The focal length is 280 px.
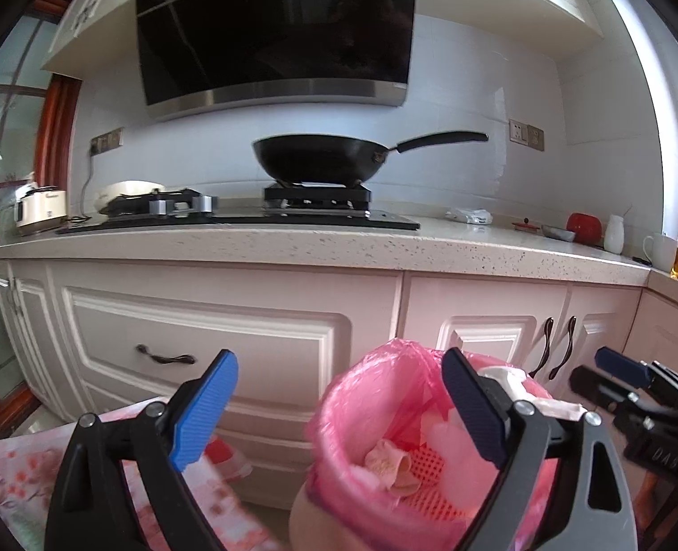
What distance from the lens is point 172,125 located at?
793 mm

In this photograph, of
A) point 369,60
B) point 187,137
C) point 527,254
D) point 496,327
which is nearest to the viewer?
point 527,254

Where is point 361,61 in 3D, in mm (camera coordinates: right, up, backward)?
(63, 614, -613)

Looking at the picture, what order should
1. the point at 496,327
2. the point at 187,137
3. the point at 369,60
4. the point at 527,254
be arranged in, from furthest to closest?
1. the point at 187,137
2. the point at 369,60
3. the point at 496,327
4. the point at 527,254

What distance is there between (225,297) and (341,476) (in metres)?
0.270

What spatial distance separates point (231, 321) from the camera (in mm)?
361

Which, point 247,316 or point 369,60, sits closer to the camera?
point 247,316

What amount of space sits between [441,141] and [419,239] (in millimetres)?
270

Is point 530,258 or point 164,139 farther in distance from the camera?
point 164,139

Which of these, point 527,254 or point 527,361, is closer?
point 527,254

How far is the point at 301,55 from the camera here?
60.3cm

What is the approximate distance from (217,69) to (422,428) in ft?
3.352

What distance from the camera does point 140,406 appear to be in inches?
9.63

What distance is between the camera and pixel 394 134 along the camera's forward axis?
2.623 feet

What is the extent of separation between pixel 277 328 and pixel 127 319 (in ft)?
0.917

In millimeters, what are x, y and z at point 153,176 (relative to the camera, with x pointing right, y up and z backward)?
(-720, 389, -844)

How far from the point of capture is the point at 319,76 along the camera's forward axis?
655 millimetres

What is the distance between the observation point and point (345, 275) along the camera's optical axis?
328mm

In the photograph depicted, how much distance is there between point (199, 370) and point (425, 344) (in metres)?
0.350

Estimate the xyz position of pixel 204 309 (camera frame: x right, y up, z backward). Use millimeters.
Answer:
(-191, -48, -356)

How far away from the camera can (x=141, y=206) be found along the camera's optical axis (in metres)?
0.509

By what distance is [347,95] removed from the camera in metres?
0.699

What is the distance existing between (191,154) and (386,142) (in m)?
0.685
